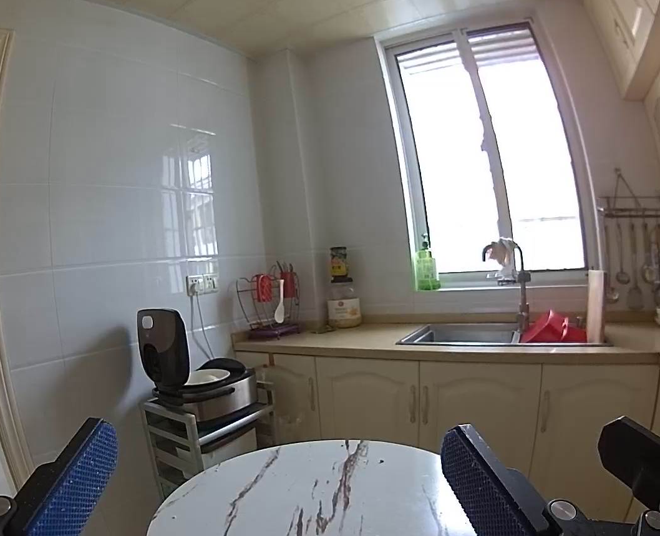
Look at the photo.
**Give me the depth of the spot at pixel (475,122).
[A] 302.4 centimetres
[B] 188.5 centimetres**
B

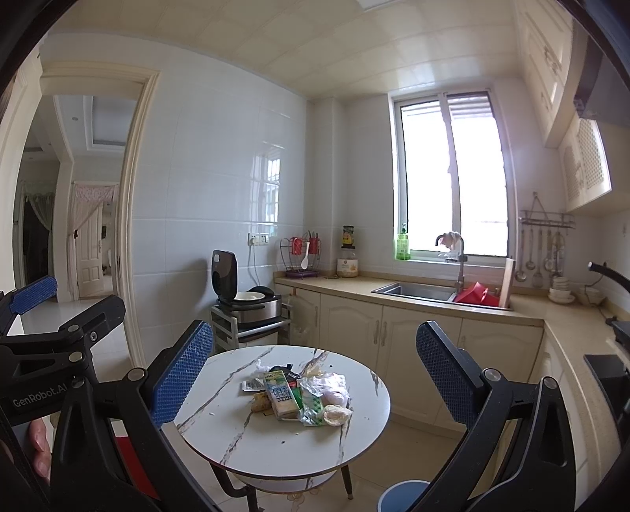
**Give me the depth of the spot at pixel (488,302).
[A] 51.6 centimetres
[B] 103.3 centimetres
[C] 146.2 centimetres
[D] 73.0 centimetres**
B

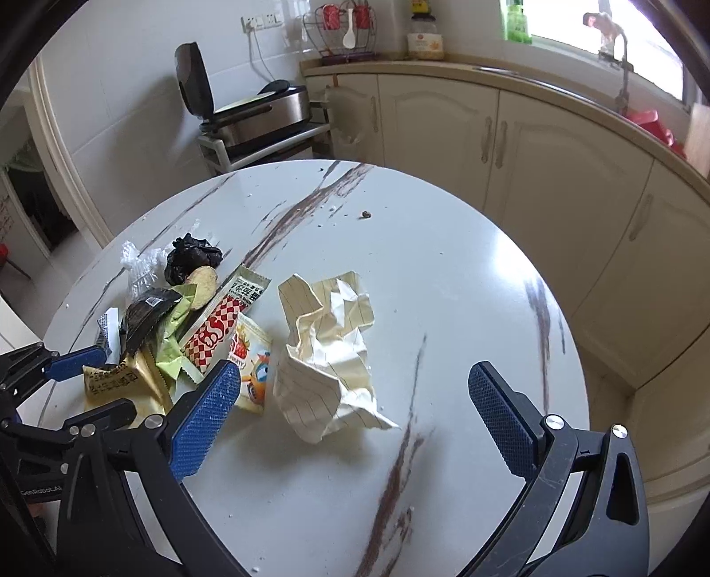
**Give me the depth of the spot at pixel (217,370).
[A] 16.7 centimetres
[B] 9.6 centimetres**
B

